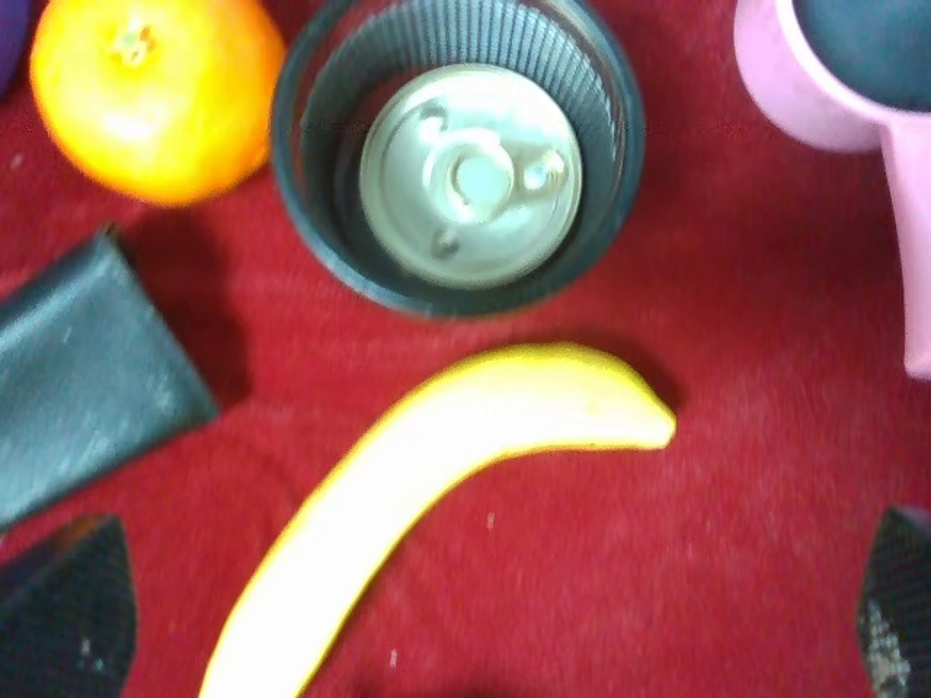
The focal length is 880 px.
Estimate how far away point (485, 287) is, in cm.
27.5
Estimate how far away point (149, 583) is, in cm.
30.6
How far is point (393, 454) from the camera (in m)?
0.278
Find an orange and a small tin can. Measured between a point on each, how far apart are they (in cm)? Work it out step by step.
Orange: pixel (153, 90), depth ≈ 24.9 cm
Small tin can: pixel (470, 167), depth ≈ 27.1 cm
Gap in the image plane ≈ 9.0 cm
Depth gap = 27.1 − 24.9 = 2.2 cm
Distance = √(gap in the image plane² + depth gap²) = √(9.0² + 2.2²) = 9.3 cm
